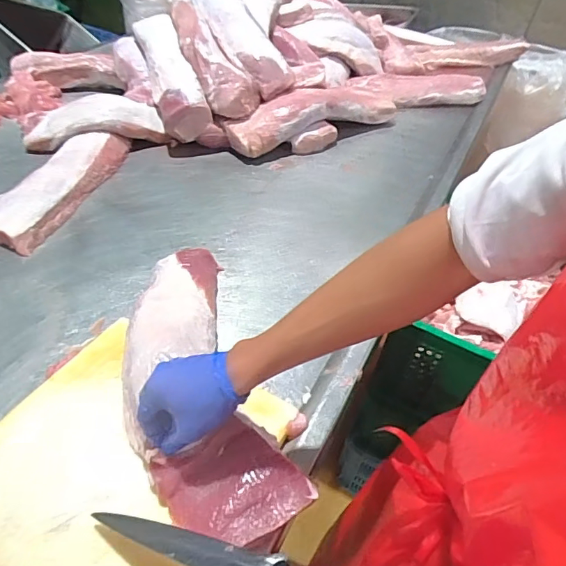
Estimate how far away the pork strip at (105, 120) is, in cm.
106.8
